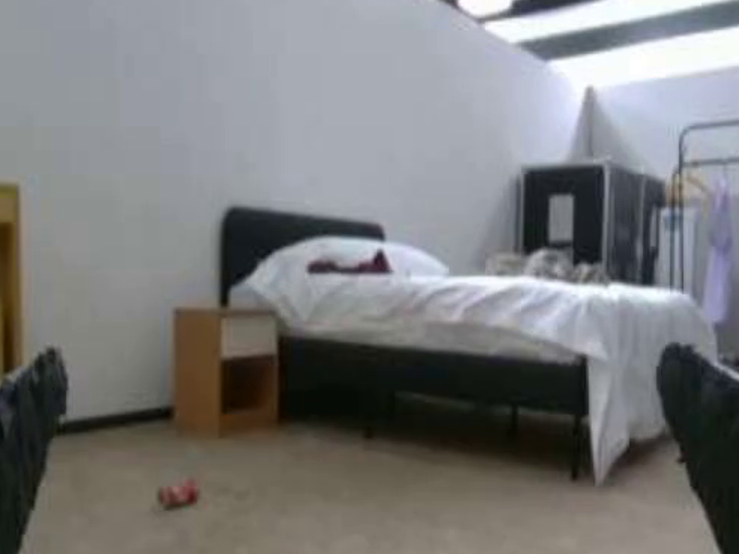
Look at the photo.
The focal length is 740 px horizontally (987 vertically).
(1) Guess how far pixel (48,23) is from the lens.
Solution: 3.137 metres
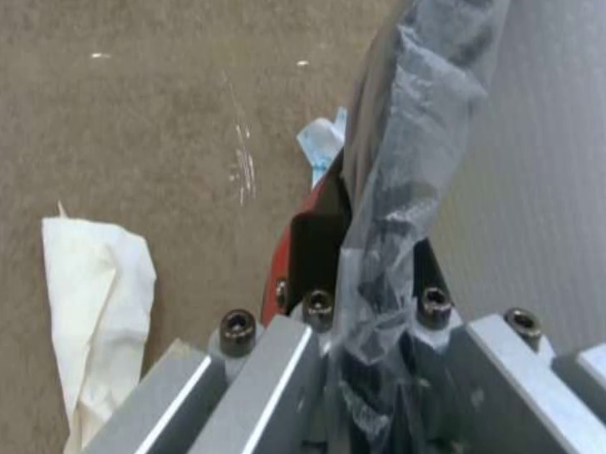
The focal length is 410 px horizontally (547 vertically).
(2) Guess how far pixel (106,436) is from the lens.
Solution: 0.069 metres
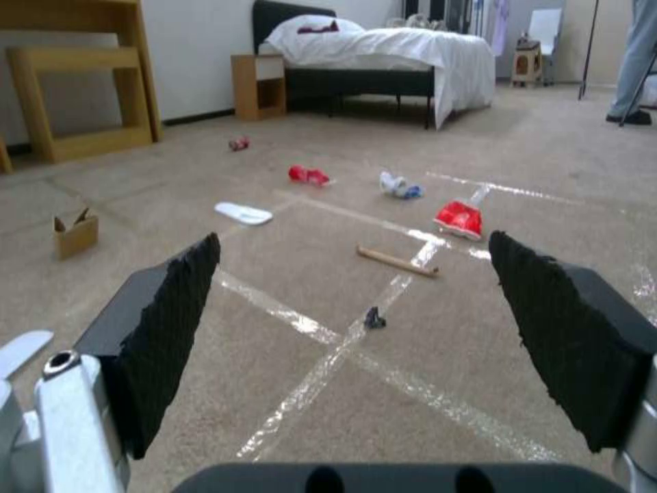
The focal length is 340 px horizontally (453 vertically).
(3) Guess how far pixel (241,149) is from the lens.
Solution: 2.195 metres
